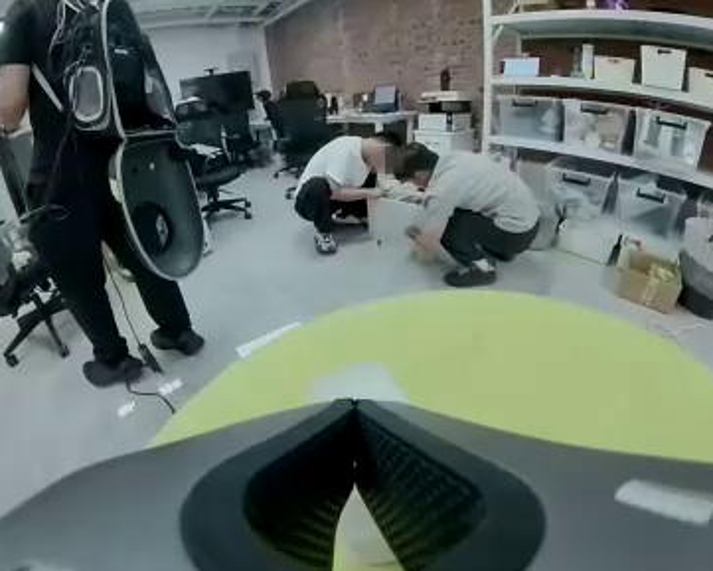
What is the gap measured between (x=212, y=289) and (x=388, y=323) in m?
1.592

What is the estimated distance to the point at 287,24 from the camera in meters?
3.886

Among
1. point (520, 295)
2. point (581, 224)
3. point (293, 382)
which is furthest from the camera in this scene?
point (581, 224)

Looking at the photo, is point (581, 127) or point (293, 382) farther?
point (581, 127)

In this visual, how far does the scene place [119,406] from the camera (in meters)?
0.961

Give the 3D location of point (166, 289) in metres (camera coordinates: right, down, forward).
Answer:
(-0.792, 0.026, 1.133)

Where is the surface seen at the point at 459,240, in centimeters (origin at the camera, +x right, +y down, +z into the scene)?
(49.5, -21.5, 139.0)

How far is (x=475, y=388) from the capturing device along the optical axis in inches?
8.83

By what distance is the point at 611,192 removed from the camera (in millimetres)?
1502

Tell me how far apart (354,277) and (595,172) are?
1.729m

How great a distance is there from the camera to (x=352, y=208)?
2.118m

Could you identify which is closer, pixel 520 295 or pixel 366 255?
pixel 520 295

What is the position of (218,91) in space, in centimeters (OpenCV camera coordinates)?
(-234.6, -325.1, 420.3)

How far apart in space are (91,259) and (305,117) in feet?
8.237

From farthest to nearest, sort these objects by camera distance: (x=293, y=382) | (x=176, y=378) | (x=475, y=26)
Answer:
(x=475, y=26)
(x=176, y=378)
(x=293, y=382)

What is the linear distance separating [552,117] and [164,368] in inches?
102.79

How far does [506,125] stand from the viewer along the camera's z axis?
185.8 cm

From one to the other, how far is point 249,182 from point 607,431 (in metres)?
4.237

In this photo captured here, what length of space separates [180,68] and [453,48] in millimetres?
4254

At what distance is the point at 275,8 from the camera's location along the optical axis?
3.791 meters

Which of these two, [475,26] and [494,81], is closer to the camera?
[494,81]

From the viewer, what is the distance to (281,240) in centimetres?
213.5

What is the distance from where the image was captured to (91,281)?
88.2 centimetres
